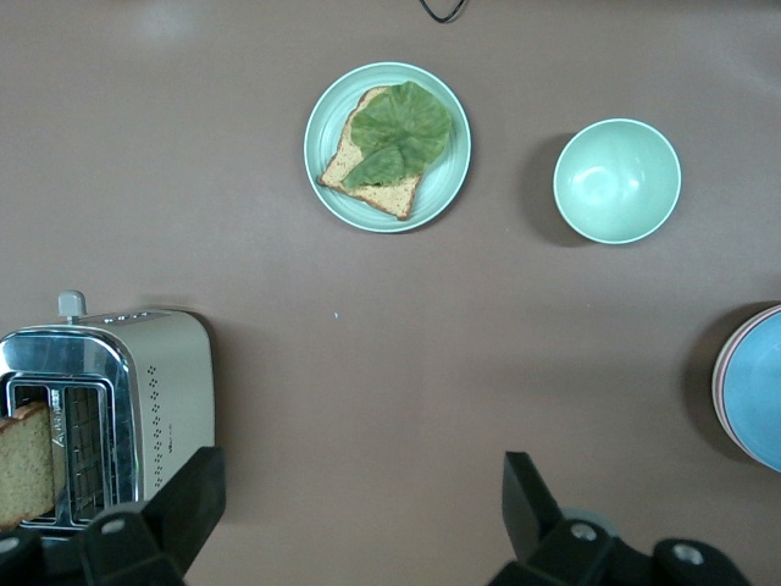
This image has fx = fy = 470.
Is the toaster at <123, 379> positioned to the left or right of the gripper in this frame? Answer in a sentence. Measured against the claw, the toaster at <123, 379> lies left.
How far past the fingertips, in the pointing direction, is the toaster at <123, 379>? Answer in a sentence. Looking down the gripper's axis, the fingertips are behind the toaster at <123, 379> by 0.279 m.
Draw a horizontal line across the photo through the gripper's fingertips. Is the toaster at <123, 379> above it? Yes.
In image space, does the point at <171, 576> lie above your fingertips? No.
